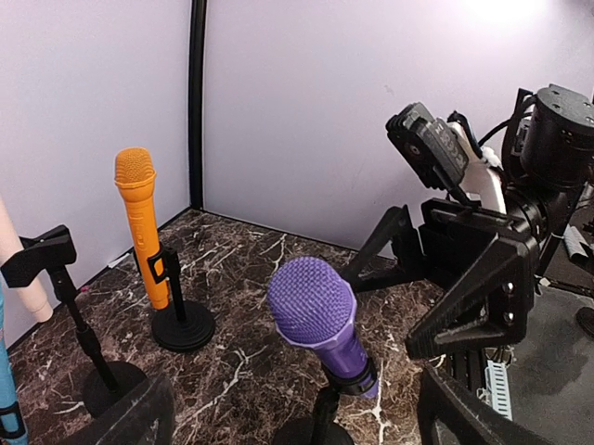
With a depth crop keeping only points closer than some threshold, which of the purple microphone or the orange mic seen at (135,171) could be kept while the other is removed?
[A] the orange mic [B] the purple microphone
[B] the purple microphone
Which half of the photo should I crop off to remove the orange mic, right or left?
[A] right [B] left
[B] left
Starting a slow upward pan at the bottom of the picture, which would a viewer see before the other: the orange mic or the purple microphone?
[A] the orange mic [B] the purple microphone
[B] the purple microphone
Reading the image from its right edge, does the orange mic come later than the purple microphone?
[A] no [B] yes
[B] yes
Suppose one were moved onto the camera's line of sight to the other, both keeping their distances. Which of the purple microphone or the orange mic would do the blocking?
[A] the orange mic [B] the purple microphone
[B] the purple microphone
